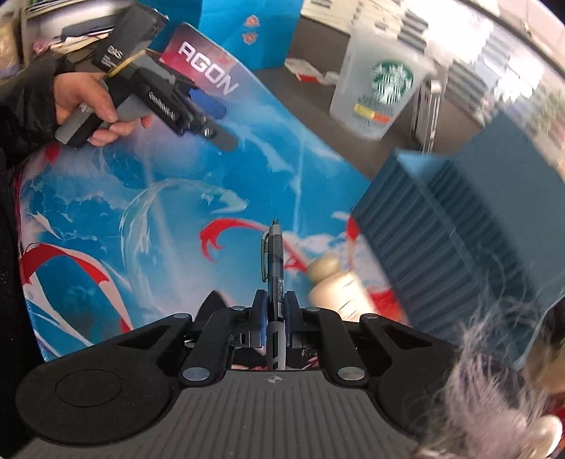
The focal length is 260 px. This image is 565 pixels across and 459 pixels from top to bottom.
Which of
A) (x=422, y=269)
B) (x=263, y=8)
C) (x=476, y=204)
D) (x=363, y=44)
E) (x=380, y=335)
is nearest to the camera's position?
(x=380, y=335)

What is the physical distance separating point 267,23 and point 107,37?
0.386m

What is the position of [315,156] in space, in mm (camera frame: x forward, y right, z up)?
(339, 57, 103)

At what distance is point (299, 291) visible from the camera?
21.9 cm

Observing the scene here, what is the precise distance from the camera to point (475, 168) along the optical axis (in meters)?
0.228

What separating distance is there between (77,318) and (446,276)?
295 millimetres

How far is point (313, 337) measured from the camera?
87 millimetres

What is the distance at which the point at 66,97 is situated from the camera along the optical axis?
0.638ft

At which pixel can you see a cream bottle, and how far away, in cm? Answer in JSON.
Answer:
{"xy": [339, 286], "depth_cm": 18.7}

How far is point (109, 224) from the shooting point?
0.689ft

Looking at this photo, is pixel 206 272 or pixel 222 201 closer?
pixel 206 272

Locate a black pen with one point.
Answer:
[274,258]

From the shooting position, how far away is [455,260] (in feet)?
0.555

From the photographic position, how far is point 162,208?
0.235 metres

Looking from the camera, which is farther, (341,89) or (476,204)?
(341,89)

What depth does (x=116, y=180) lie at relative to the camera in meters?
0.240

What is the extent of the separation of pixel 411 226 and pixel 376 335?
0.167 m

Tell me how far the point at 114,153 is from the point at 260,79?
13.44 inches

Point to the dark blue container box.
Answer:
(459, 240)

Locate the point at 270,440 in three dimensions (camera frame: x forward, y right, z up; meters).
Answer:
(0.036, 0.000, -0.037)
